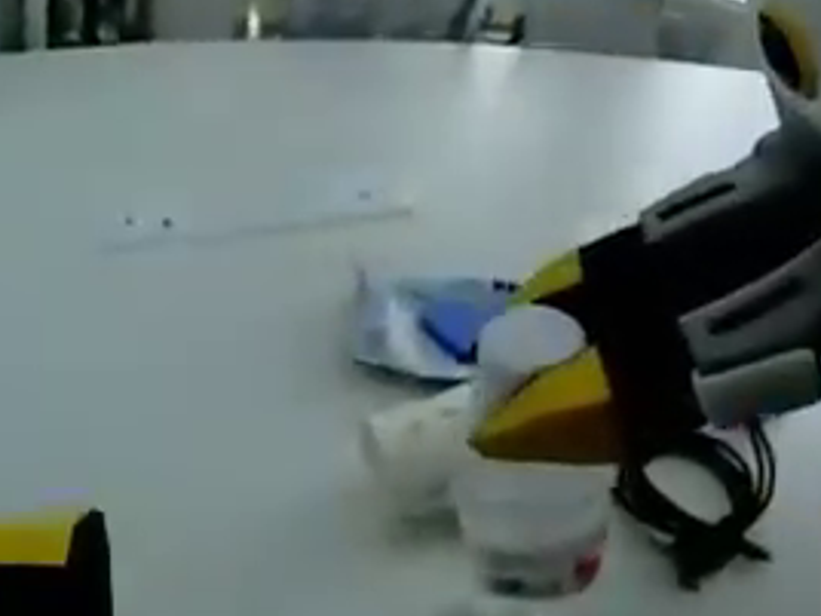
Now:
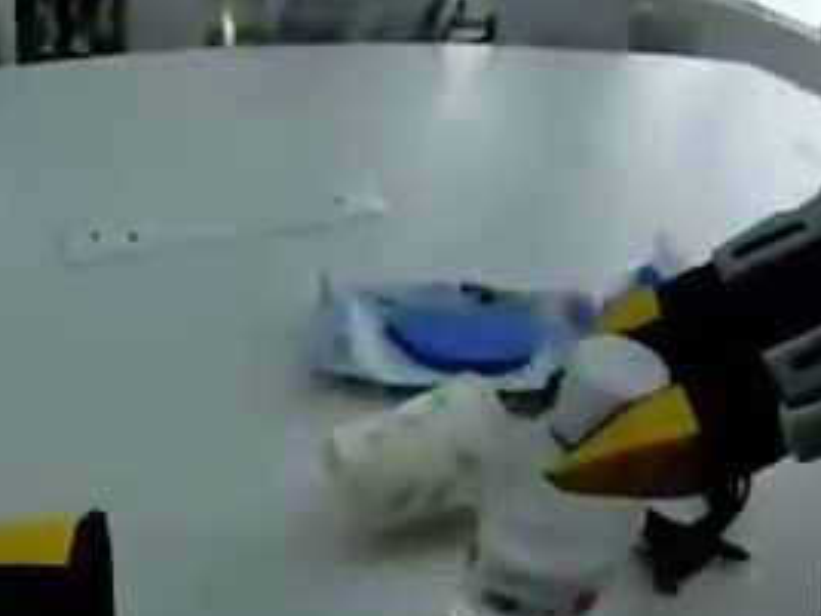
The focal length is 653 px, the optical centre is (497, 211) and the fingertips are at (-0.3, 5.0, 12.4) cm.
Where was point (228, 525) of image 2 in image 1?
[259, 513]
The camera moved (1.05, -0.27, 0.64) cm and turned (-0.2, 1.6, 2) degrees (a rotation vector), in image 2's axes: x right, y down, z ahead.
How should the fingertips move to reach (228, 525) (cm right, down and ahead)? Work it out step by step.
Same point in image 1: (259, 513)
Lens distortion: too large to triangulate
Estimated depth: about 29.5 cm
Right of the camera: about -14.2 cm
Down from the camera: about 16.6 cm
From the fingertips = (right, down, depth) - fingertips = (-14.2, 16.6, 29.5) - (-0.3, 5.0, 12.4) = (-13.9, 11.6, 17.1) cm
Between the fingers? no
